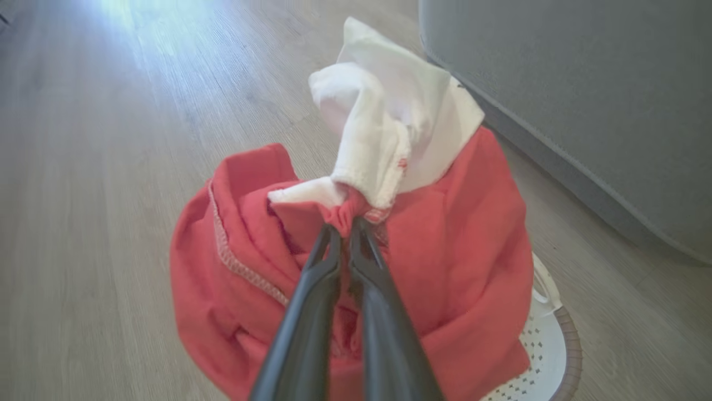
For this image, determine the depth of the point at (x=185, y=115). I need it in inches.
Depth: 28.5 inches.
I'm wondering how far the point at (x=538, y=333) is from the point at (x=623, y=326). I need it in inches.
Approximately 8.8 inches.
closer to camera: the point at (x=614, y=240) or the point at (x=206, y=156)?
Closer: the point at (x=614, y=240)
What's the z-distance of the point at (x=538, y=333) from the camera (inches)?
10.2 inches, roughly.
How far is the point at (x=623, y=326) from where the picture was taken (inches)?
Around 14.1 inches.
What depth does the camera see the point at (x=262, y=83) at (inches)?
About 28.9 inches.
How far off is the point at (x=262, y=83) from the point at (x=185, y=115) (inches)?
8.8 inches
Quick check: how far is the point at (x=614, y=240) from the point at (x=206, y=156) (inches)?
approx 31.8 inches
